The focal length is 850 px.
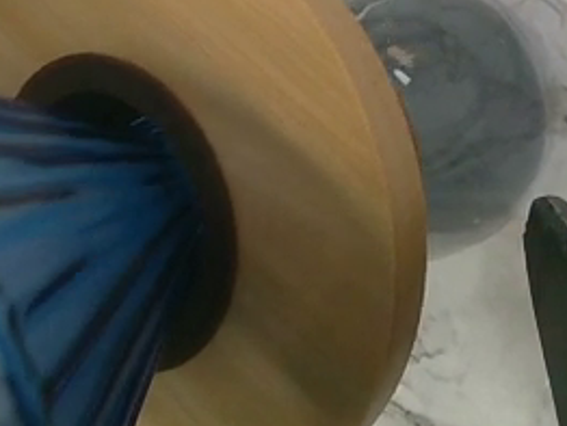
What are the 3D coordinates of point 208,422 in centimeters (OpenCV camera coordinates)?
(-1.3, 3.7, 16.0)

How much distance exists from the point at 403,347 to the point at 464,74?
0.144m

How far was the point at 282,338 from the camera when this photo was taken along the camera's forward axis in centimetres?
14.4

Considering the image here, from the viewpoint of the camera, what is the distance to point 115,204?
126 mm

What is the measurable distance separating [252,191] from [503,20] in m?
0.144

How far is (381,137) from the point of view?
12.5 centimetres

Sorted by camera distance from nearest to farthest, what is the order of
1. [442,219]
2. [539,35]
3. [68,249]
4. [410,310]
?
1. [68,249]
2. [410,310]
3. [539,35]
4. [442,219]

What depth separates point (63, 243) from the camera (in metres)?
0.106

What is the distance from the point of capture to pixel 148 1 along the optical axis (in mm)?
142

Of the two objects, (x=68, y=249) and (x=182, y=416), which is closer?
(x=68, y=249)

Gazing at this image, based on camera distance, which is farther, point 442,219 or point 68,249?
point 442,219

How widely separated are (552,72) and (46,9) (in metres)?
0.154

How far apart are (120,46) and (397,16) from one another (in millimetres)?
144

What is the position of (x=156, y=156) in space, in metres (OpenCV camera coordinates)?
(-0.022, -0.010, 0.150)

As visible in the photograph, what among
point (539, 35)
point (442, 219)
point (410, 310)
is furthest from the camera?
point (442, 219)

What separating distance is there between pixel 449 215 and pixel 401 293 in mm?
148

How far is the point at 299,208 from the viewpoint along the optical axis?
135mm

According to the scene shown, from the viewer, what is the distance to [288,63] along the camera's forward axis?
0.129 meters

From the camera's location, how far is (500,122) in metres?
0.256

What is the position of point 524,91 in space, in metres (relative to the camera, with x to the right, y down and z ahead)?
(0.073, -0.037, 0.251)

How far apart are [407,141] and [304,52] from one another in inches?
0.83

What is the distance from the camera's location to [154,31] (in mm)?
143

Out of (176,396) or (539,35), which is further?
(539,35)
